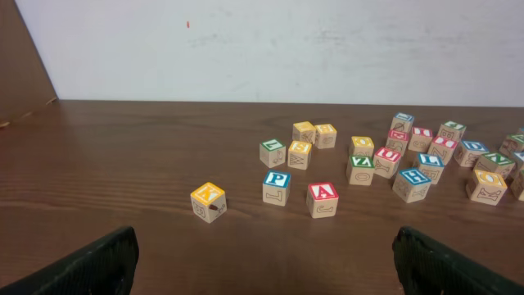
Q: After mirroring the image horizontally, which of the two has the smaller x coordinate, the cube at column 277, row 180 or the wooden block at column 412, row 184?
A: The wooden block.
Q: If the wooden block at column 412, row 184 and the cube at column 277, row 180 swapped places, would the wooden block at column 412, row 184 end up farther right in the picture?
A: No.
